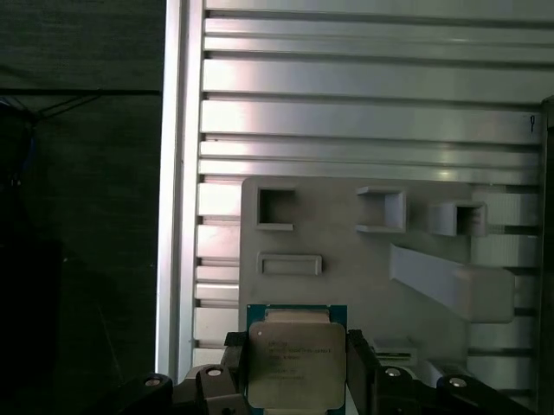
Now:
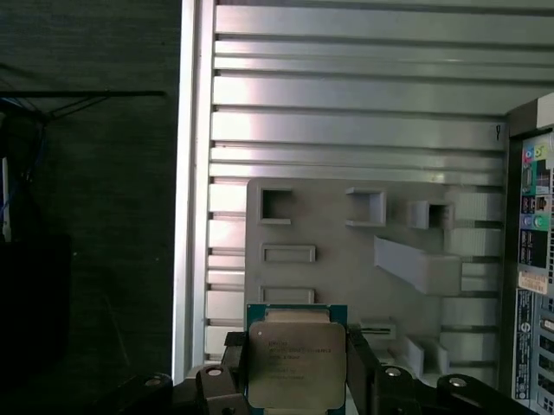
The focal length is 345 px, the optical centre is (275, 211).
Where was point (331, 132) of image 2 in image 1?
[340, 123]
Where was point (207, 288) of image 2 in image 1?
[195, 304]
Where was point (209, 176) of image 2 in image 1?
[199, 174]
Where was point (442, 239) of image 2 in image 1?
[469, 248]
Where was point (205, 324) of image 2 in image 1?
[193, 346]
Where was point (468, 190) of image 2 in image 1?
[497, 190]
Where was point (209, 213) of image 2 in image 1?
[198, 217]
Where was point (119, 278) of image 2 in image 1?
[112, 286]
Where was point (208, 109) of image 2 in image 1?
[197, 97]
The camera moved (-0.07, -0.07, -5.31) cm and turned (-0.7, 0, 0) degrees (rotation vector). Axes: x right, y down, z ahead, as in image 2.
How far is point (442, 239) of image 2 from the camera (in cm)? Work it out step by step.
Match in image 1: (469, 248)
Lens distortion: small
Without the rotation = (469, 248) rotated by (0.7, 0, 0) degrees = (469, 244)
Shift in x = 469 − 442 = 27 px
Pixels from centre = 469 − 275 = 194 px
Depth = (focal length × move right − pixels from centre × move ahead) / shift = (345 × (-0.07) − 194 × (-5.31)) / 27 = (-24.15 − (-1030.14)) / 27 = 1005.99 / 27 = 37.3 cm
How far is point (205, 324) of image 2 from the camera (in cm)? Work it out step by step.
Match in image 1: (193, 346)
Lens distortion: small
Without the rotation = (193, 346) rotated by (0.7, 0, 0) degrees = (193, 341)
Shift in y = 341 − 324 = 17 px
Pixels from centre = 341 − 211 = 130 px
Depth = (focal length × move down − pixels from centre × move ahead) / shift = (345 × (-0.07) − 130 × (-5.31)) / 17 = (-24.15 − (-690.3)) / 17 = 666.15 / 17 = 39.2 cm
